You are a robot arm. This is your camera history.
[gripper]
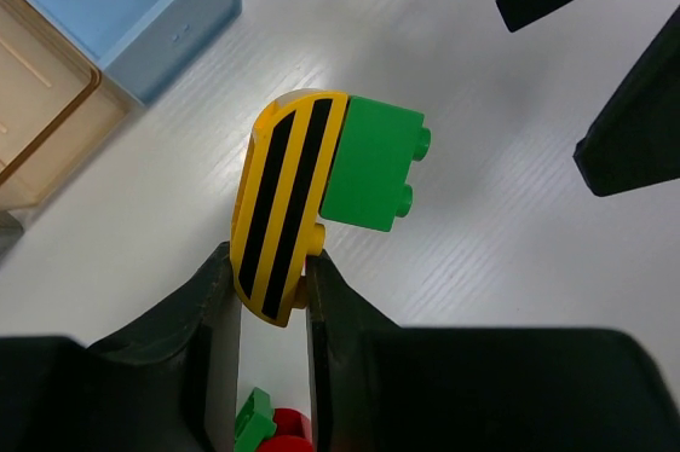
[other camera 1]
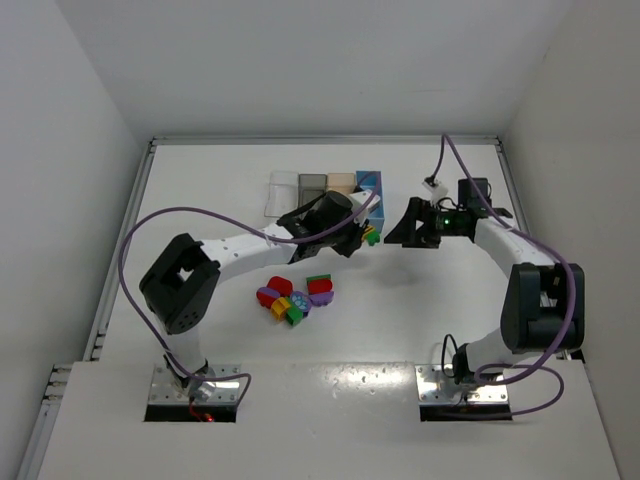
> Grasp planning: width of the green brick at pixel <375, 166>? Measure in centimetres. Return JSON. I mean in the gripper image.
{"value_cm": 1.9}
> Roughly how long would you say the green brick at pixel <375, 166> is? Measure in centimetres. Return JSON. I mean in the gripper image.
{"value_cm": 3.1}
